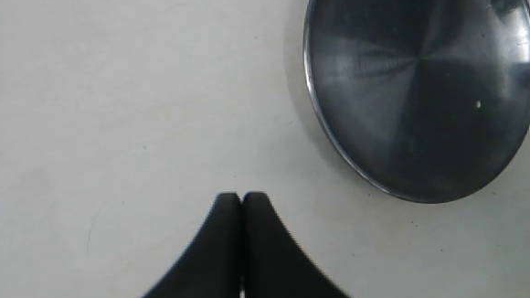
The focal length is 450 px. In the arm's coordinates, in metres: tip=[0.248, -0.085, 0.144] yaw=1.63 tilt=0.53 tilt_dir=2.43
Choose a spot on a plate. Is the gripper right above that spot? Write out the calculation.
Plate: pixel (418, 54)
Where the gripper would land: (141, 167)
Gap right in the image ≈ 0.195 m
Gap up in the image ≈ 0.074 m
Image right, in the arm's axes = (cos(yaw), sin(yaw)) = (cos(1.63), sin(1.63)) = (-0.059, 0.998)
Image up, in the arm's axes = (-sin(yaw), cos(yaw)) = (-0.998, -0.059)
Move = gap right × image right + gap up × image up = 0.195 × (-0.059, 0.998) + 0.074 × (-0.998, -0.059) = (-0.085, 0.190) m
Goal = tip + move = (0.248, -0.085) + (-0.085, 0.190) = (0.163, 0.105) m
Distance to move = √((-0.085)² + 0.190²) = 0.208 m
Lined up (within 0.02 m)? 0.208 ≥ 0.02, so no
